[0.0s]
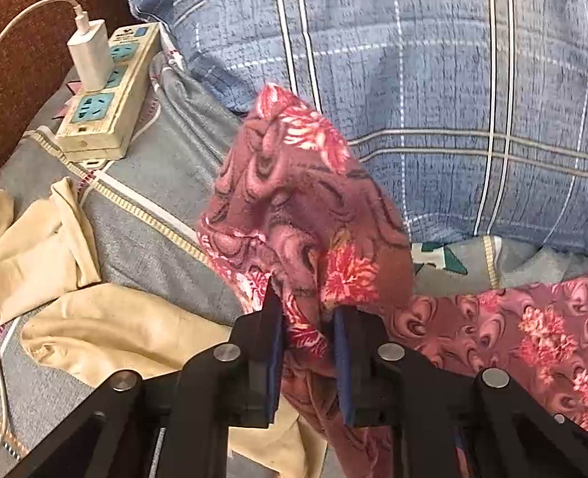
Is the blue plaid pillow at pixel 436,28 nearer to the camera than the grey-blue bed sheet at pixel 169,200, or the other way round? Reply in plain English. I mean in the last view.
The blue plaid pillow, by the look of it.
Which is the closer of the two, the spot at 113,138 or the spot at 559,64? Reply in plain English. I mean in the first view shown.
That's the spot at 559,64.
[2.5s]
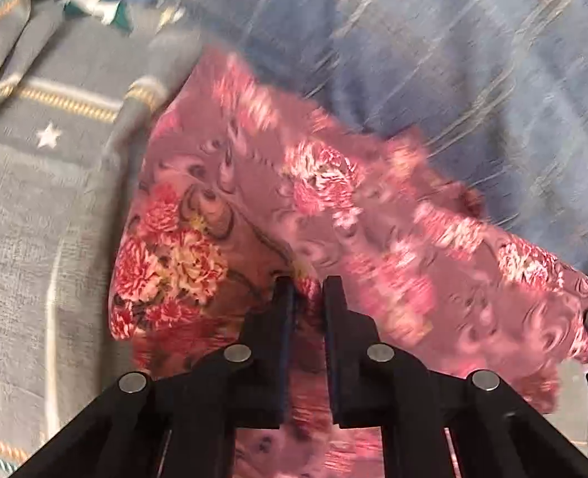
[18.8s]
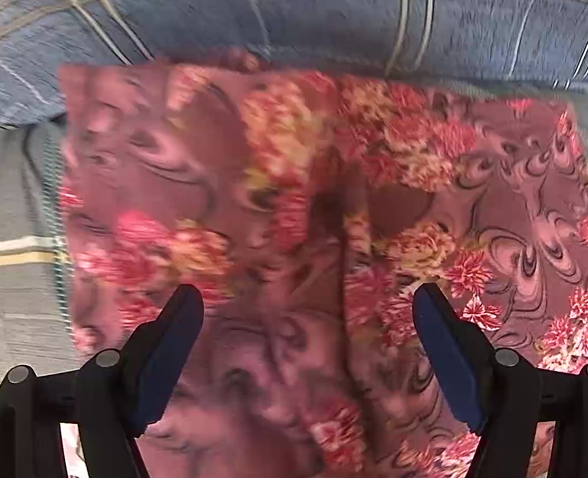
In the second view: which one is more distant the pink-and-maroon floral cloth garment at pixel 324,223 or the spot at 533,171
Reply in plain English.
I'd go with the spot at 533,171.
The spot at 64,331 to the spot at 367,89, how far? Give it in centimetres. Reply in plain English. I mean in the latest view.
Best guess: 22.8 cm.
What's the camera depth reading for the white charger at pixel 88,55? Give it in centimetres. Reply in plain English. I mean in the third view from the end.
Maybe 21.7 cm.
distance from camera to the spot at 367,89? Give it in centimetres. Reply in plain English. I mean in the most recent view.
That's 16.7 cm.
